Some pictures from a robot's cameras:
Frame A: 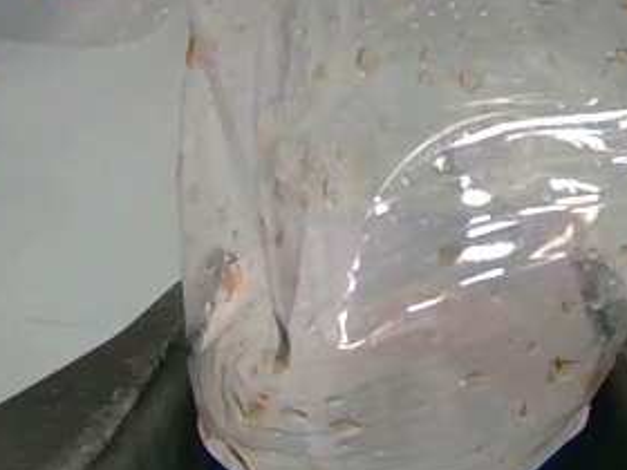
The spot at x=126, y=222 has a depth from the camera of 42.3 centimetres.
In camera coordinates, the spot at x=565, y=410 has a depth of 8.7 centimetres.
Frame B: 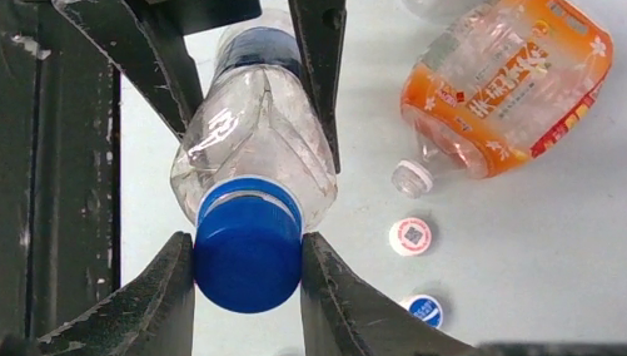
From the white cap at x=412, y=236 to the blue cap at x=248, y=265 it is 30.3 centimetres.
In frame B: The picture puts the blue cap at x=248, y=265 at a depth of 13.6 centimetres.
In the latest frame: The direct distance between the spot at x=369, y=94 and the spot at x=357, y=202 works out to 9.3 centimetres.
